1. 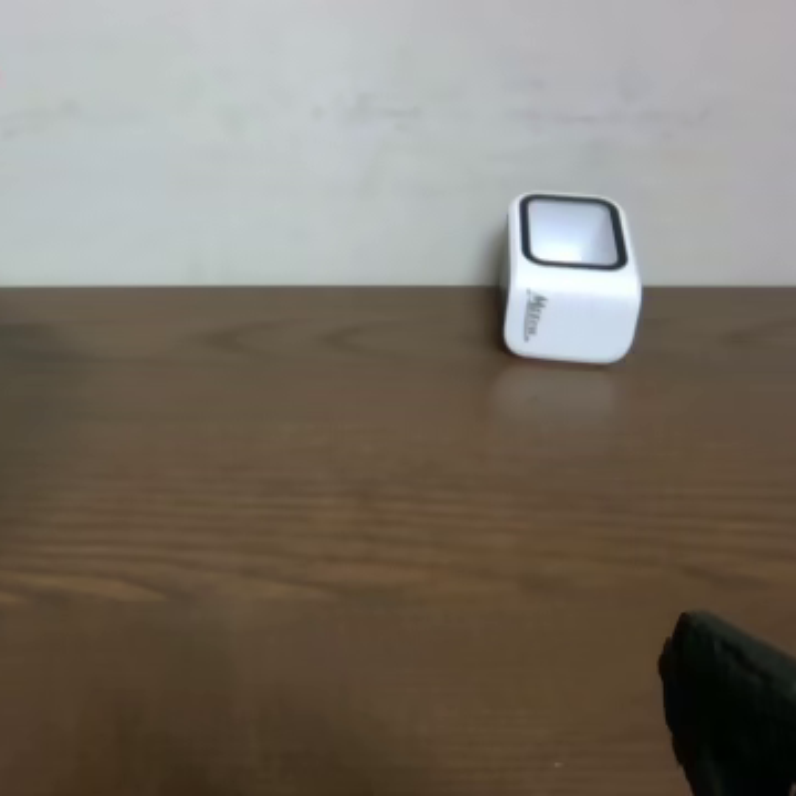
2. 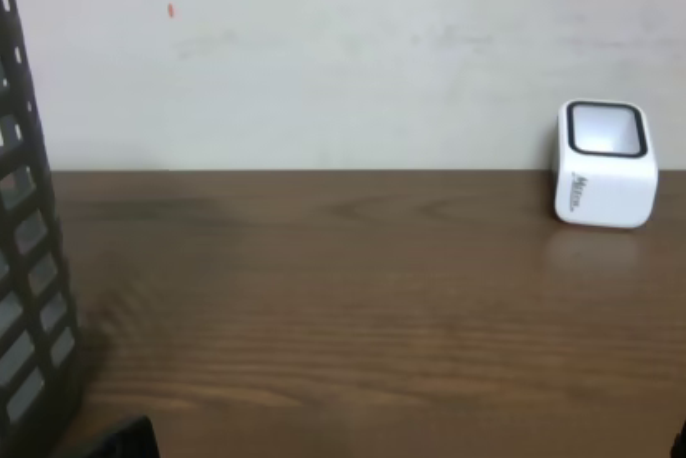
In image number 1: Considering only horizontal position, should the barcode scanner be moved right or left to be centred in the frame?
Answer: left
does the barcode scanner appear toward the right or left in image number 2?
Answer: right
